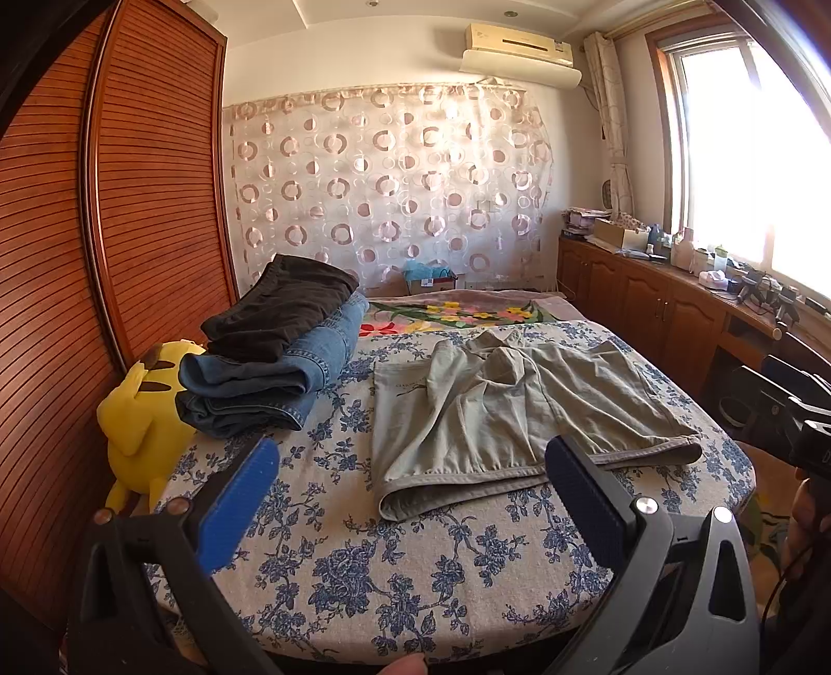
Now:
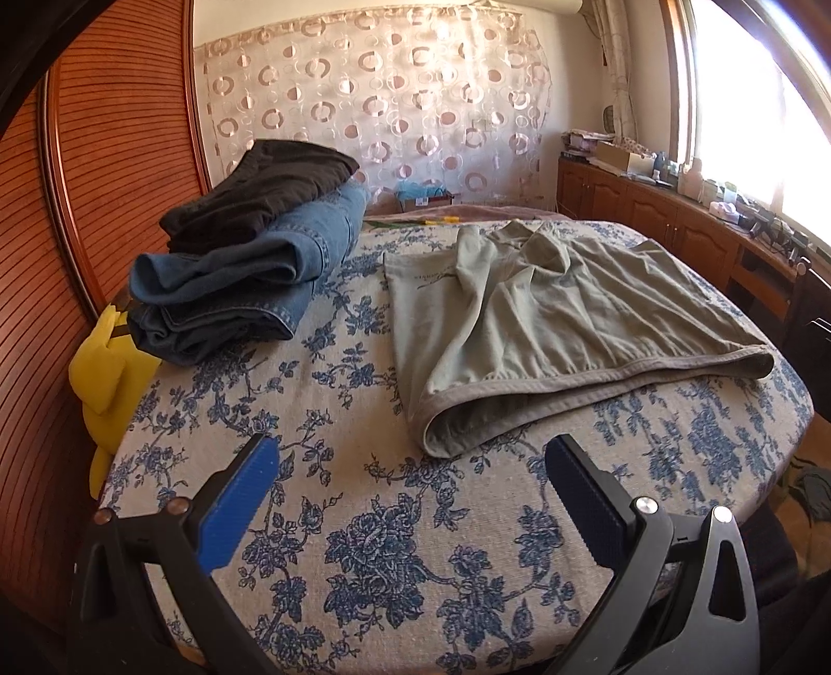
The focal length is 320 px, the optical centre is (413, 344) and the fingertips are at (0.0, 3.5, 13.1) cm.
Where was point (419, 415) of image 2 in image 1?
[377, 494]
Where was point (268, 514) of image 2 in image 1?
[279, 545]
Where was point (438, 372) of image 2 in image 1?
[394, 466]
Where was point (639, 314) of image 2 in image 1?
[572, 418]
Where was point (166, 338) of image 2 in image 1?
[207, 418]
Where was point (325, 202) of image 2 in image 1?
[328, 326]
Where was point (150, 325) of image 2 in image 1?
[195, 408]
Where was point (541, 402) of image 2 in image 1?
[466, 489]
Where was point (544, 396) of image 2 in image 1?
[468, 486]
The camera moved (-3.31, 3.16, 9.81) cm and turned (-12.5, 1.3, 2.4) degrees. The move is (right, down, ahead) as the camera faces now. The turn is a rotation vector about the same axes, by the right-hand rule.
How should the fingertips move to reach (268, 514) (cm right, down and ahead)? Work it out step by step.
In image 1: (279, 545)
Lens distortion: too large to triangulate
Estimated depth ≈ 13.9 cm
Right of the camera ≈ -7.6 cm
Down from the camera ≈ 9.0 cm
From the fingertips = (right, down, depth) - fingertips = (-7.6, 9.0, 13.9) - (0.0, 3.5, 13.1) = (-7.6, 5.5, 0.8) cm
Between the fingers? no
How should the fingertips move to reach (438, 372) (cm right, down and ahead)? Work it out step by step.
In image 1: (394, 466)
Lens distortion: small
Without the rotation = (394, 466) rotated by (12.5, -1.3, -2.4) degrees = (391, 392)
Disparity in x = 391 - 438 = -47 px
Pixels from centre = 391 - 413 = -22 px
Depth = (focal length · move right - pixels from centre · move ahead) / disparity = (320 · (-3.31) - (-22) · 9.81) / (-47) = (-1059.2 - (-215.82)) / (-47) = -843.38 / (-47) = 17.9 cm
Right of the camera = (x - centre x) · depth / focal length = (438 - 413) · 17.9 / 320 = 1.4 cm
Down from the camera = (y - centre y) · depth / focal length = (372 - 344) · 17.9 / 320 = 1.6 cm
From the fingertips = (right, down, depth) - fingertips = (1.4, 1.6, 17.9) - (0.0, 3.5, 13.1) = (1.4, -1.9, 4.8) cm
Between the fingers? no
